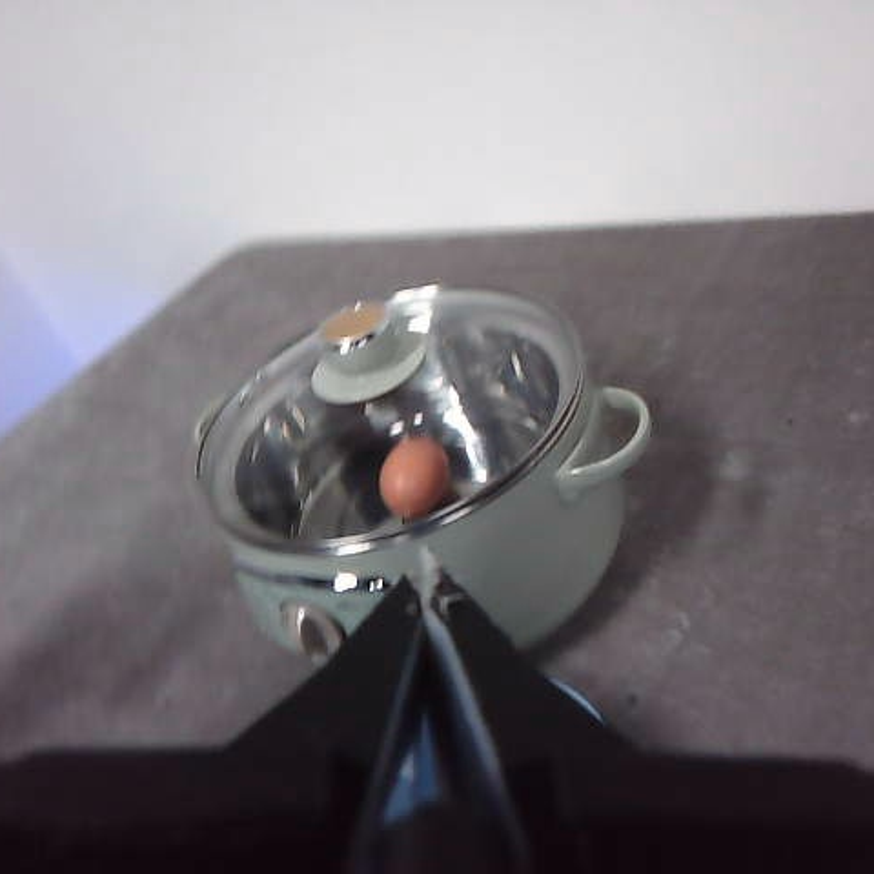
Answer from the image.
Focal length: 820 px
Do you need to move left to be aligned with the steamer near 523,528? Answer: no
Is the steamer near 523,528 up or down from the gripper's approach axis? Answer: down
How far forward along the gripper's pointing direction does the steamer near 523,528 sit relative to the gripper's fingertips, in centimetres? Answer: 25.8
